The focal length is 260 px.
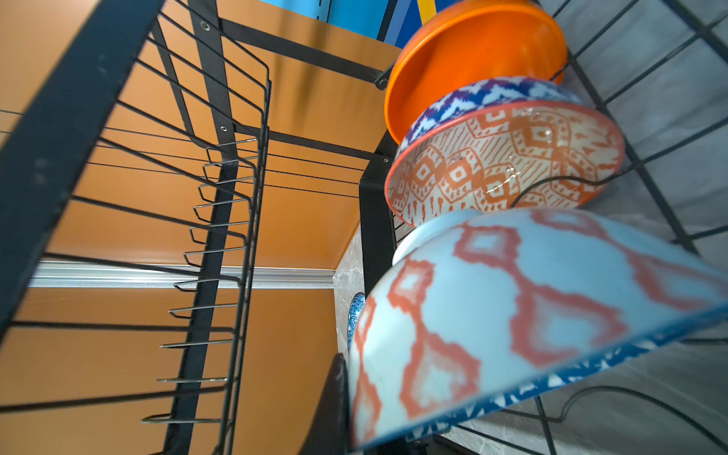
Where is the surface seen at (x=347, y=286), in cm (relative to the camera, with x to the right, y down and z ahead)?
(-1.9, 14.7, 61.1)

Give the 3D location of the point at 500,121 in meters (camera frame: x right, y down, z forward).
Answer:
(0.093, -0.059, 0.163)

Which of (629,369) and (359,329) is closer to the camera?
(359,329)

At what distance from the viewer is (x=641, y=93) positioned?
0.134 metres

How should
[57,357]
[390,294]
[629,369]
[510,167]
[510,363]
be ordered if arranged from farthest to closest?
[57,357], [510,167], [629,369], [390,294], [510,363]

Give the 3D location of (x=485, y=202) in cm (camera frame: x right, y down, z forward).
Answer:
(10.0, -1.3, 19.6)

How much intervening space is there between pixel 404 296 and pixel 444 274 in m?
0.011

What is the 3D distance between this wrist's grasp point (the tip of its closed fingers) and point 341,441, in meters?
0.035

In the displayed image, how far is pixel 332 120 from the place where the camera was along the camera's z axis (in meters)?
0.405

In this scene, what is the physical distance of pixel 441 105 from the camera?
0.411 feet

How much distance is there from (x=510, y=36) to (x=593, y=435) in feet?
0.733

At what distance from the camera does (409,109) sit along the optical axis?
19.8 cm

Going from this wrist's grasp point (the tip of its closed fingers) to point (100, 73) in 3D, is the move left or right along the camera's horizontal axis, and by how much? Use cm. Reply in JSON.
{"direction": "left", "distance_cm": 7.9}

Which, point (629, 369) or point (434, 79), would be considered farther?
point (434, 79)

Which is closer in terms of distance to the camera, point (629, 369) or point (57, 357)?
point (629, 369)

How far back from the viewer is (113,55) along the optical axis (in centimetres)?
8.4

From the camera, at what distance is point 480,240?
0.064m

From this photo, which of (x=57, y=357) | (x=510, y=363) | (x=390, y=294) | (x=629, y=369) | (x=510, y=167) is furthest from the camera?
(x=57, y=357)

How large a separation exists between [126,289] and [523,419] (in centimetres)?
82.5

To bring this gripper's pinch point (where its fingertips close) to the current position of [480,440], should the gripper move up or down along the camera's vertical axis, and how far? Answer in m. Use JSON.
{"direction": "down", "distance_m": 0.125}

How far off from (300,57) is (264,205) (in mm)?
374

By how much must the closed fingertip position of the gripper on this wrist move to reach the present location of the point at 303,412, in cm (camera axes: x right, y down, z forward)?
(-12.1, 37.6, 51.2)

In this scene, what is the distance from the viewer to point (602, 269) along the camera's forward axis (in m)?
0.051

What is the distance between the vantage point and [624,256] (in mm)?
53

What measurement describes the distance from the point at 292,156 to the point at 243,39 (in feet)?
0.855

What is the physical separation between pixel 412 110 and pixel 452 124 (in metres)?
0.098

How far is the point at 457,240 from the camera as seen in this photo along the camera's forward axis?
0.068 metres
